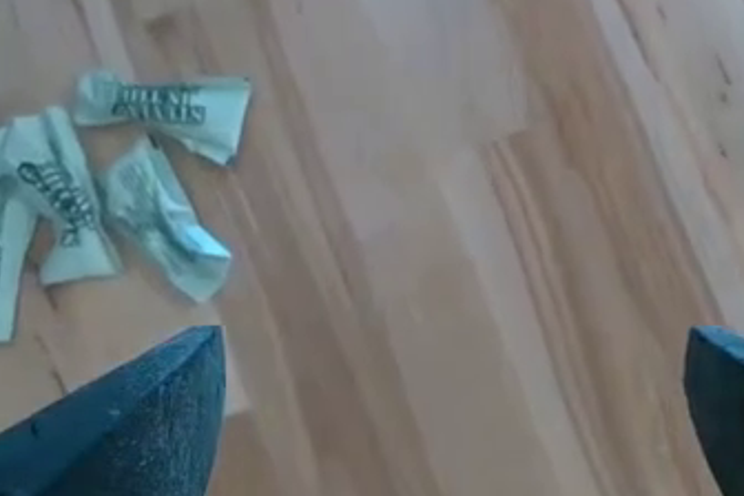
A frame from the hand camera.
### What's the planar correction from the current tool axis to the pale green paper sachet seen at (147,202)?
96 millimeters left, 21 millimeters down

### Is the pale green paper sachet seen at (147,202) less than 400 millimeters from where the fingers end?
Yes

